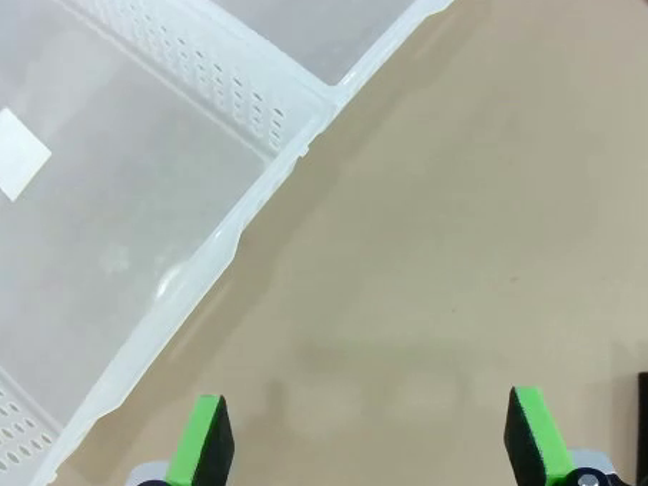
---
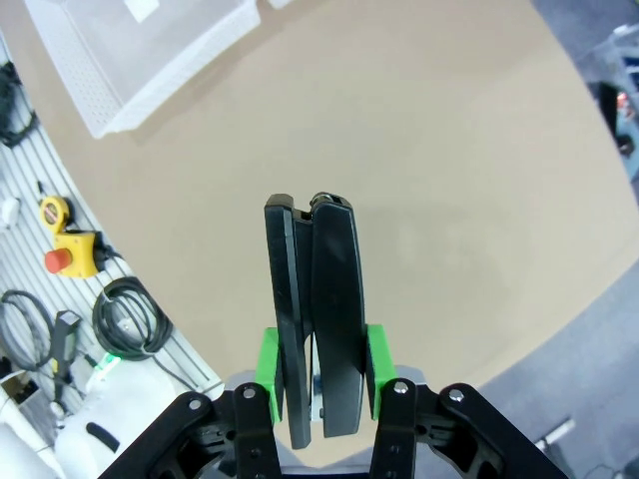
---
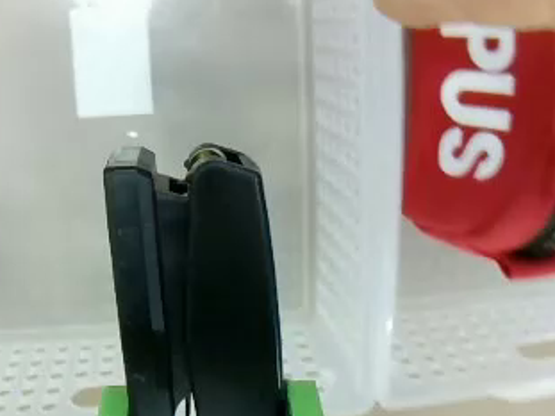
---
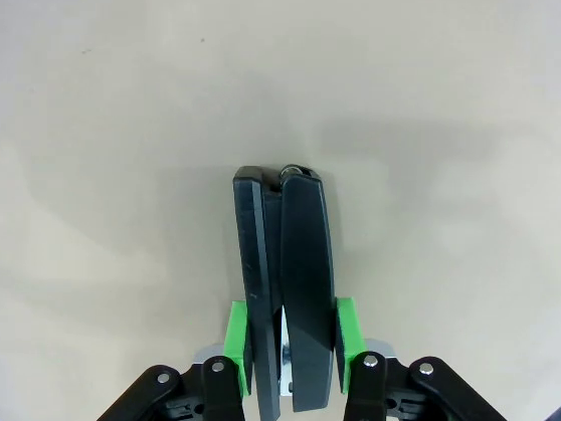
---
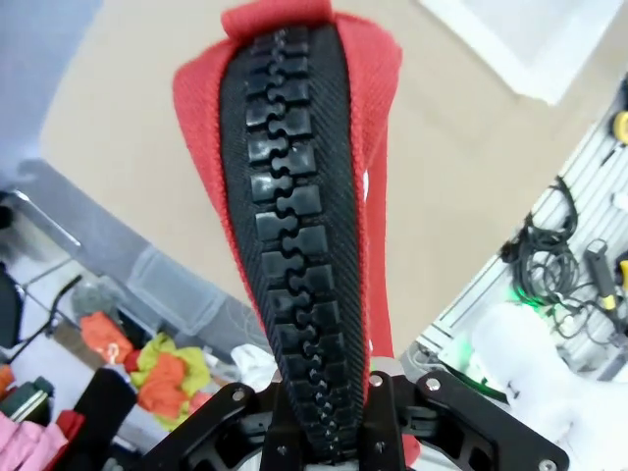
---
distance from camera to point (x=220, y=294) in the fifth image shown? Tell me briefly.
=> Point (x=220, y=294) in the fifth image shown sits about 148.3 centimetres away.
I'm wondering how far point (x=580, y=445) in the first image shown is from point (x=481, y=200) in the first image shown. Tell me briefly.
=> That's roughly 15.4 centimetres.
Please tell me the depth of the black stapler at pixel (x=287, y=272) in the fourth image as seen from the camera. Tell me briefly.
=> The depth is 13.1 centimetres.
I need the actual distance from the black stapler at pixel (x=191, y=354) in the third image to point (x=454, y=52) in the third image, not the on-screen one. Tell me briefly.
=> 20.4 centimetres
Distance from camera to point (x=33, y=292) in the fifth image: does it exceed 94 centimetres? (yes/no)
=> Yes.
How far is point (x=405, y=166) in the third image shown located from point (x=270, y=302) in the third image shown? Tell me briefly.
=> That's roughly 19.0 centimetres.
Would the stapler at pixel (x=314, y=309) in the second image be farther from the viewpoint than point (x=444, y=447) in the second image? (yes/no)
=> Yes.
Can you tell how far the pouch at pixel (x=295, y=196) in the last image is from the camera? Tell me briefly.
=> Depth: 6.6 centimetres.
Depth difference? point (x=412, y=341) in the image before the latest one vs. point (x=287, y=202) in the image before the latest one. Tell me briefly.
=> 4.9 centimetres.
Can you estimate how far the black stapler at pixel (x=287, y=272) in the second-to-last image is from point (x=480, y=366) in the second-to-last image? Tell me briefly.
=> My estimate is 14.0 centimetres.
